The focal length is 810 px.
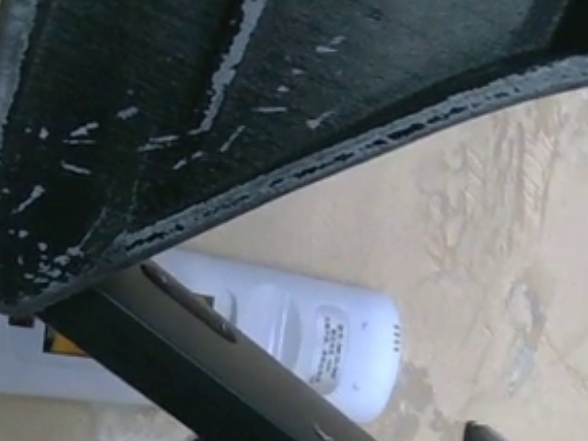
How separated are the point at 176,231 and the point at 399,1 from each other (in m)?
0.038

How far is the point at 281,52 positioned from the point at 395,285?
20.1 centimetres

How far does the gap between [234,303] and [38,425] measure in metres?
0.064

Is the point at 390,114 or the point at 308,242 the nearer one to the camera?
the point at 390,114

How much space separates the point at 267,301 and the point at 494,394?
123mm

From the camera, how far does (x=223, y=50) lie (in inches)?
3.80

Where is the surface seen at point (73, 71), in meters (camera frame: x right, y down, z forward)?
(-0.024, -0.016, 0.096)

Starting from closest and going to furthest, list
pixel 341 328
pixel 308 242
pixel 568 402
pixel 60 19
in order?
1. pixel 60 19
2. pixel 341 328
3. pixel 308 242
4. pixel 568 402

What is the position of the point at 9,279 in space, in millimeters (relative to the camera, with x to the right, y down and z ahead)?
(-35, 7, 102)

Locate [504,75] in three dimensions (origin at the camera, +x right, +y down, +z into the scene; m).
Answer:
(0.024, -0.017, 0.096)

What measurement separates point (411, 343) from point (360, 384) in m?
0.044

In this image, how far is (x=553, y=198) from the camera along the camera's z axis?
1.101 feet

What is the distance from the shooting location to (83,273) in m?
0.103

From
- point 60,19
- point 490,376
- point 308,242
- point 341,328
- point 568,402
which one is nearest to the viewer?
point 60,19

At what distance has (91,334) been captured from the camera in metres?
0.111

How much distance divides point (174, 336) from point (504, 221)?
0.229 metres

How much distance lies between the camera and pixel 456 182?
308 mm

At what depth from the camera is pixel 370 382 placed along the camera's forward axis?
258 mm

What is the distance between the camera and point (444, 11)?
0.098 meters

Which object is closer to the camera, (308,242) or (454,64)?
(454,64)

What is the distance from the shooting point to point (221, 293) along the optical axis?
23.5cm

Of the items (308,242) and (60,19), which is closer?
(60,19)

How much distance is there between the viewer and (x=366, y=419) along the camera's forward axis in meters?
0.266
